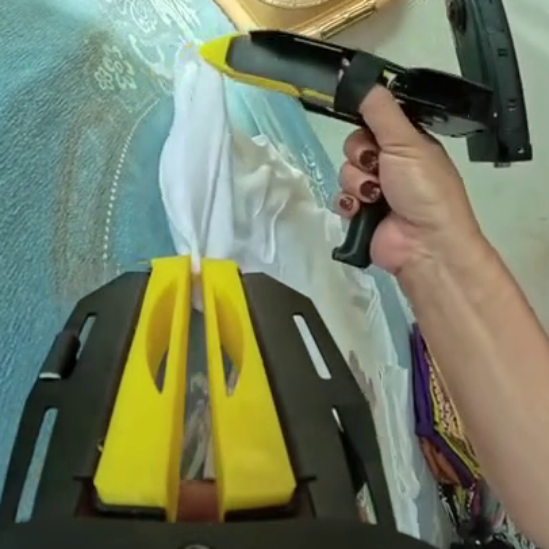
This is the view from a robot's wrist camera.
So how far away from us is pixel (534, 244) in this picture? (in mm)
999
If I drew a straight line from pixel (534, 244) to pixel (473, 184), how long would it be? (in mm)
310
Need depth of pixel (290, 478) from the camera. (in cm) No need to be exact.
7
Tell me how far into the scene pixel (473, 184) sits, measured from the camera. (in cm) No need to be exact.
90
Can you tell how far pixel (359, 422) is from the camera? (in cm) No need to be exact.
8
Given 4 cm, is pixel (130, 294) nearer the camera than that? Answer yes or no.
no
